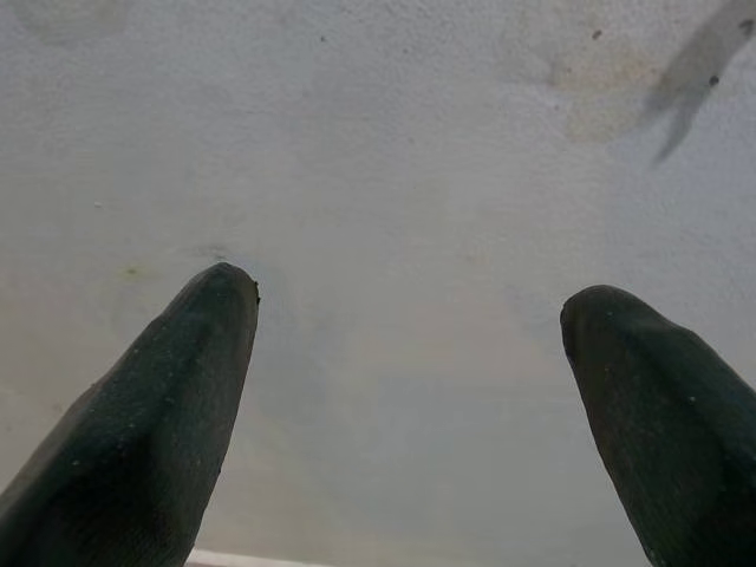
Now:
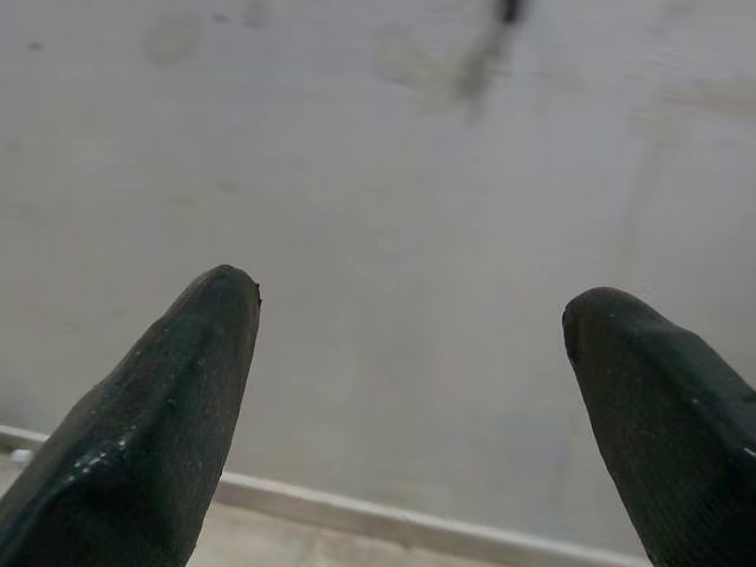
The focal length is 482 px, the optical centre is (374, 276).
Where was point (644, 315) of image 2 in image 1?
on the gripper
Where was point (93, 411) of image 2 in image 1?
on the gripper
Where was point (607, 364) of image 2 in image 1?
on the gripper
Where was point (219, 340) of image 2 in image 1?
on the gripper
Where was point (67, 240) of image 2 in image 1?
out of view
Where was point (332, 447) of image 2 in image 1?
[346, 529]
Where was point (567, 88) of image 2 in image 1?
out of view
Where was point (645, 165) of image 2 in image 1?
out of view
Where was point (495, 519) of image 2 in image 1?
out of view
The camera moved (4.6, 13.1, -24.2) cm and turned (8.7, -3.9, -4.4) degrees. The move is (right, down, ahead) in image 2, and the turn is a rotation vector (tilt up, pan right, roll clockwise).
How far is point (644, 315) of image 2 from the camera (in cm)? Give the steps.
In image 1: it moves with the camera, so can't triangulate
Depth by eye: about 8.1 cm
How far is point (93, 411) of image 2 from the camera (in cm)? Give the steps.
In image 1: it moves with the camera, so can't triangulate
Depth by eye: about 5.9 cm
